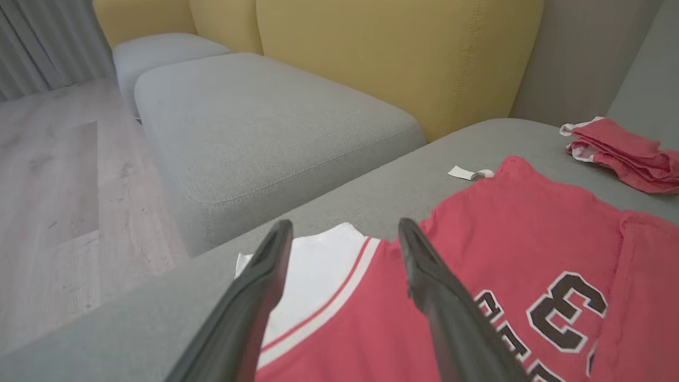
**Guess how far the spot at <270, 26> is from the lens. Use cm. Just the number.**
120.0

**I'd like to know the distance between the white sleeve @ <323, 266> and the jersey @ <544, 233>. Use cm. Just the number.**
23.2

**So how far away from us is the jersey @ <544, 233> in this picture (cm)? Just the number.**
27.3

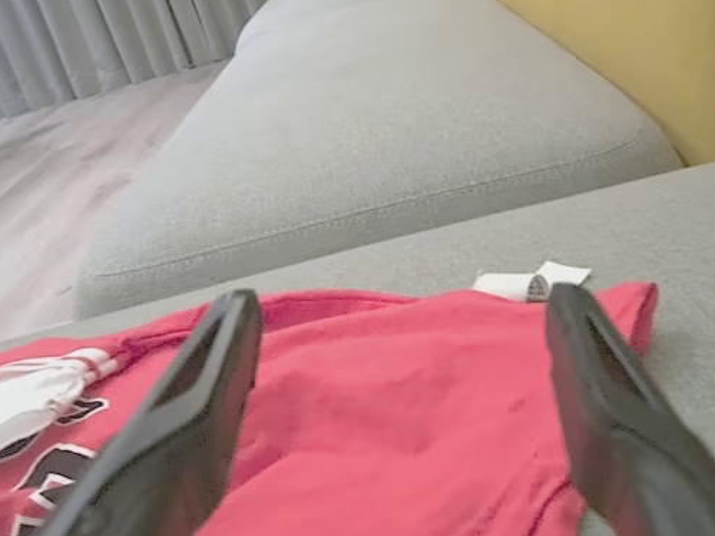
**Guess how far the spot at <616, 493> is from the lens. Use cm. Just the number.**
7.8

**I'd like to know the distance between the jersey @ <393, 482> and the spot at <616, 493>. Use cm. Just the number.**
16.2

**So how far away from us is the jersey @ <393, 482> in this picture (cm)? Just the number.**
23.2

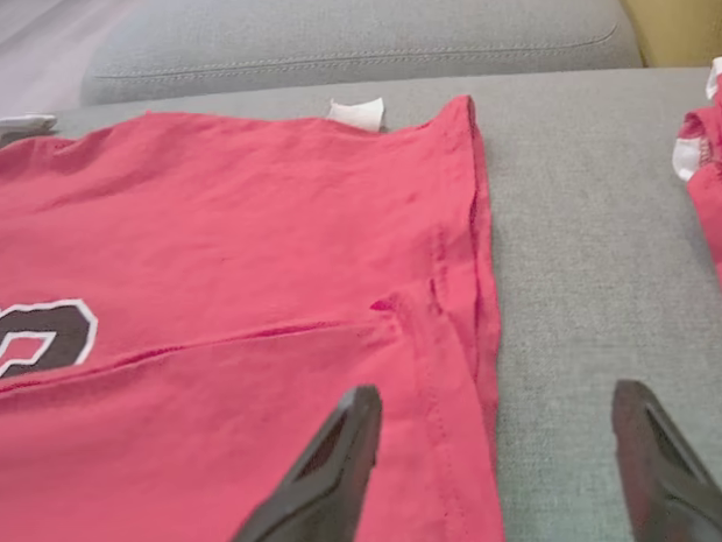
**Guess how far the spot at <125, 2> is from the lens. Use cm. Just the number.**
213.3

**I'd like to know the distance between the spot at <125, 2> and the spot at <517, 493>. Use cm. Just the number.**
230.7

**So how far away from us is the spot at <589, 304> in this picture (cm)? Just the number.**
20.0

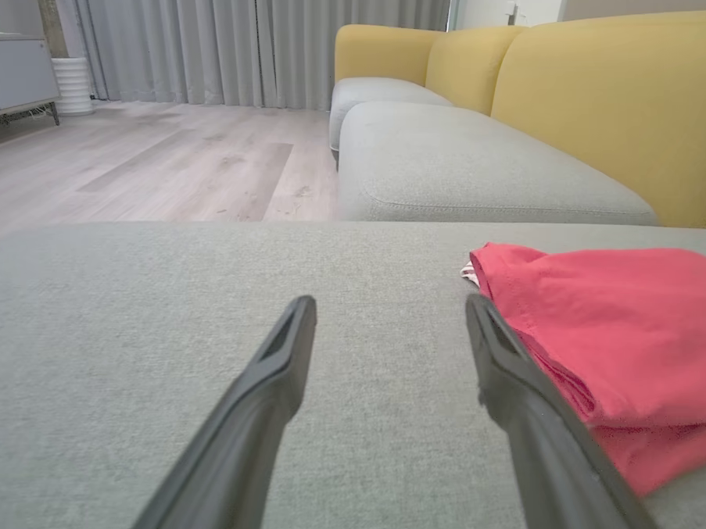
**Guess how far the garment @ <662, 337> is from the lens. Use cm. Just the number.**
18.8

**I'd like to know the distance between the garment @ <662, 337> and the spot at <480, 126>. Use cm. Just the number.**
97.3

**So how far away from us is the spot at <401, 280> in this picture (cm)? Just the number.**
29.0

